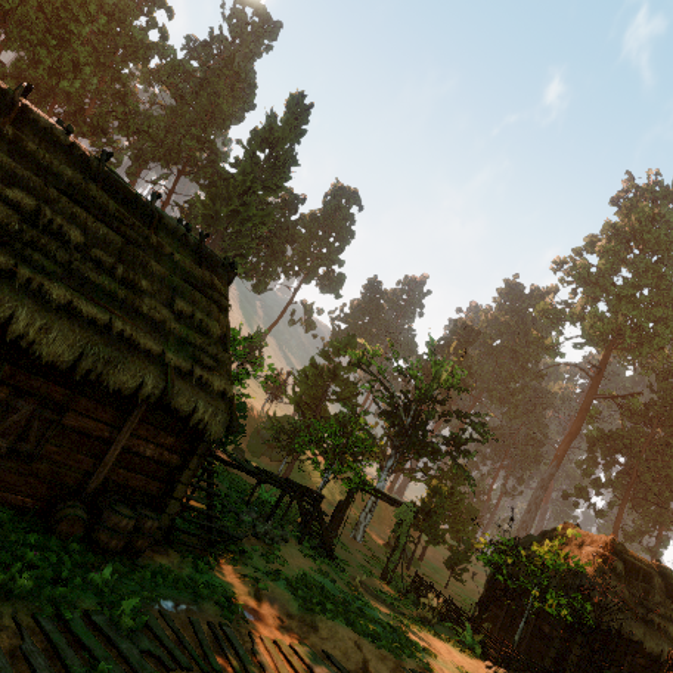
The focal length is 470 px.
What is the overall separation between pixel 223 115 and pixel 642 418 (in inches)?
2254

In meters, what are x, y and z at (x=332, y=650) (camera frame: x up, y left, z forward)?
(-7.03, 0.12, 10.81)

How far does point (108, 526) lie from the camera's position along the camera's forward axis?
30.3 feet

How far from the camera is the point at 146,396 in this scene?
10.5 meters

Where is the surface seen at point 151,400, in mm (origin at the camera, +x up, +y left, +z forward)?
(-1407, 4118, 10253)

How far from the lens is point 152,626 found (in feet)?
25.5

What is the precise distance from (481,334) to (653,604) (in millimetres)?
50095

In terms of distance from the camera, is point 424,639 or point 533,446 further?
point 533,446

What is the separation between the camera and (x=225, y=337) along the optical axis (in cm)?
1374

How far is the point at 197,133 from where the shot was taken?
45130mm

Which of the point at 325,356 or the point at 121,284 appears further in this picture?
the point at 325,356

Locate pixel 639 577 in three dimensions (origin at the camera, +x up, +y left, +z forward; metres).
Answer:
(-9.83, -12.32, 20.34)

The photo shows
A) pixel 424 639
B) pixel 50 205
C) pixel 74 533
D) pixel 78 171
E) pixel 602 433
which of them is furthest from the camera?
pixel 602 433

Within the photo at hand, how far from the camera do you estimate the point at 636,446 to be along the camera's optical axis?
57539 mm

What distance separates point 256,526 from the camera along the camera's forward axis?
16164 mm

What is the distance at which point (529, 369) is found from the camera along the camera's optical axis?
215ft

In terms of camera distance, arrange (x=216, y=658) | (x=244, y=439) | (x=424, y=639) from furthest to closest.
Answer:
1. (x=244, y=439)
2. (x=424, y=639)
3. (x=216, y=658)

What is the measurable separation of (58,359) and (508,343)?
66.1 meters

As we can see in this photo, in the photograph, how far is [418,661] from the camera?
527 inches

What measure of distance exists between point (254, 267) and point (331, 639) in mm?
45083

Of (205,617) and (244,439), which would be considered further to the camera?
(244,439)

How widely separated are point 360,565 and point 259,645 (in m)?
14.6

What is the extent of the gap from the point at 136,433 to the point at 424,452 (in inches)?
964
